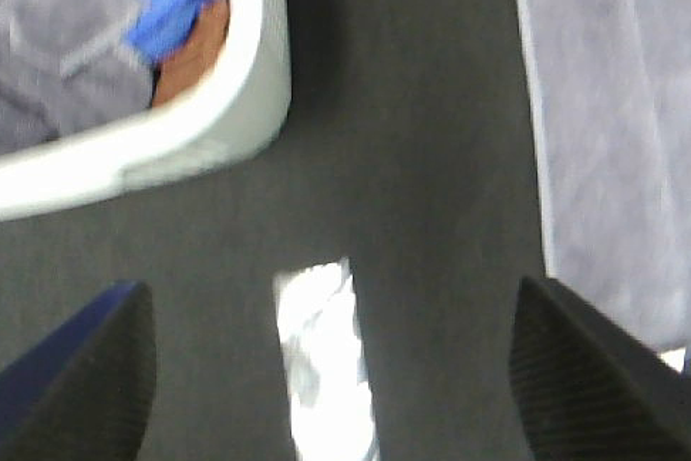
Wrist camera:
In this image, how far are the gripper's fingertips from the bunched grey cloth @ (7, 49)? 0.293m.
